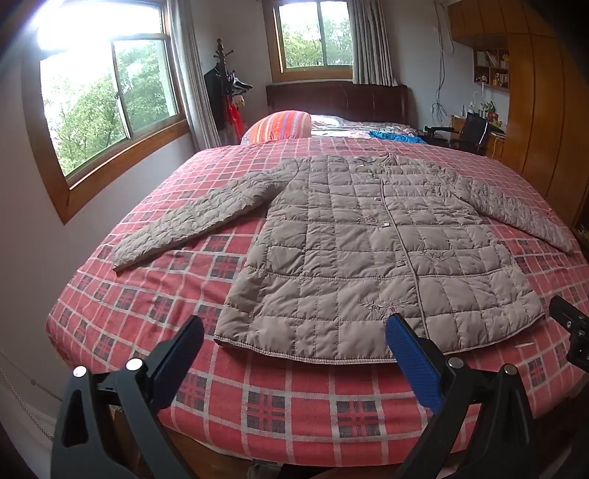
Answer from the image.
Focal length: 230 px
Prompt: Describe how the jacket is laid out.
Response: The jacket is spread out flat with both sleeves stretched out to the sides.

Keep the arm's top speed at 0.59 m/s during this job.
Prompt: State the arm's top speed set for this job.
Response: 0.59 m/s

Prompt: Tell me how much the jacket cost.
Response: Can't tell from the photo.

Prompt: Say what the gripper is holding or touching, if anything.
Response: The gripper's fingers are open and don't appear to be holding anything.

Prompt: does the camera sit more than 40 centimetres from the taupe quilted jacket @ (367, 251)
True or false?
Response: false

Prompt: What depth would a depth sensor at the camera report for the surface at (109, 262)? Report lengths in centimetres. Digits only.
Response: 37.9

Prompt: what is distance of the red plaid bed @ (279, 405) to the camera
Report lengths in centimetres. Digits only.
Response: 18.9

